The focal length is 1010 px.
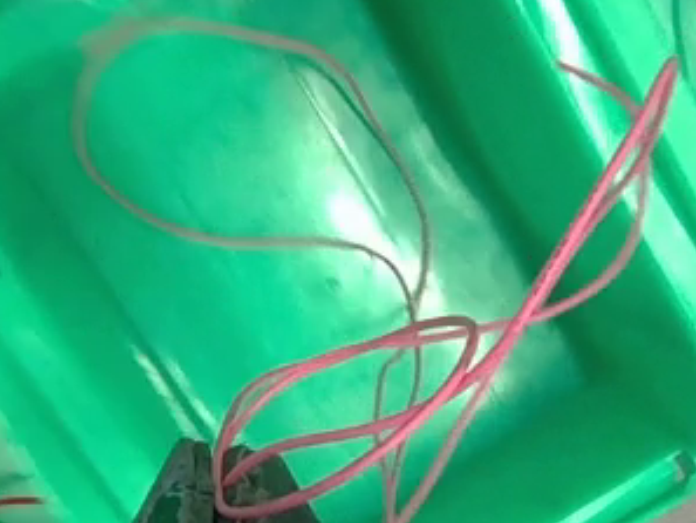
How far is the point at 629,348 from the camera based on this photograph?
0.242 meters

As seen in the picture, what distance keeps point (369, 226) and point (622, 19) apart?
95 mm

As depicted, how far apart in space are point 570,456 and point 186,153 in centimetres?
12.4

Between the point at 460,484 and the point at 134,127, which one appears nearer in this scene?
the point at 134,127

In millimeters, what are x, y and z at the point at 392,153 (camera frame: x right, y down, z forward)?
(11, -27, 265)

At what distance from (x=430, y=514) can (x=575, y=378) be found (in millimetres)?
55

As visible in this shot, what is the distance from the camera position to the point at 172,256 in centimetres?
25.9

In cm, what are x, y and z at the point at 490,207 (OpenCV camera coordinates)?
(3.6, -1.4, 26.9)

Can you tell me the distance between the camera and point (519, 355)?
0.919ft

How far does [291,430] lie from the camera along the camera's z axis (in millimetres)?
271

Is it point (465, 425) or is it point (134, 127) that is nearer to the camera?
point (134, 127)

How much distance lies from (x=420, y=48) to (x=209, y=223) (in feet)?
0.222

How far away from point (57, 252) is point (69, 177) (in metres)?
0.033

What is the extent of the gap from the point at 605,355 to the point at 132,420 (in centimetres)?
12.8

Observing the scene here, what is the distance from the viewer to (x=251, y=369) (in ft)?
0.877

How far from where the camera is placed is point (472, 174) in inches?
10.51

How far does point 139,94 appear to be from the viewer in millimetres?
253

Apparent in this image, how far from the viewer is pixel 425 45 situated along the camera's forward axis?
0.248 meters

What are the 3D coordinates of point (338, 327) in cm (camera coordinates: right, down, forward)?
(-0.3, 1.8, 27.0)

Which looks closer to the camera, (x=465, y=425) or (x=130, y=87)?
(x=130, y=87)

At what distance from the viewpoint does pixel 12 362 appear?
0.181 metres
